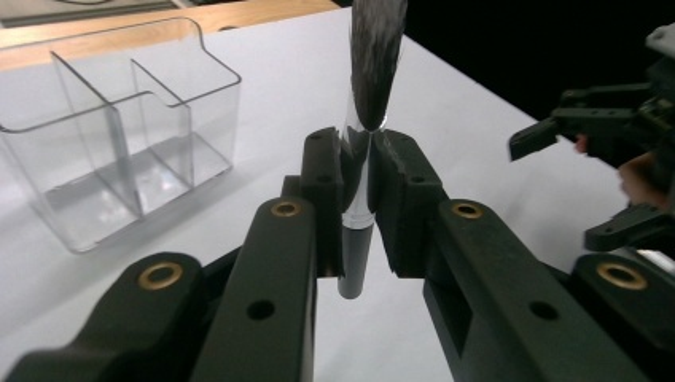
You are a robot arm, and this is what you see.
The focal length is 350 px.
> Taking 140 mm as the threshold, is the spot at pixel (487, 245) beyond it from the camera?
no
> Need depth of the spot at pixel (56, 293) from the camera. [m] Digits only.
0.196
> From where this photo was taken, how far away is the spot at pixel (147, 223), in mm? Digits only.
239
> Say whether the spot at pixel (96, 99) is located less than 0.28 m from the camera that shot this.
yes
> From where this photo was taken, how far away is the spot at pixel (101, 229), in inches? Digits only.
8.5
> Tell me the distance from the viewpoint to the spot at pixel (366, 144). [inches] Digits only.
4.0
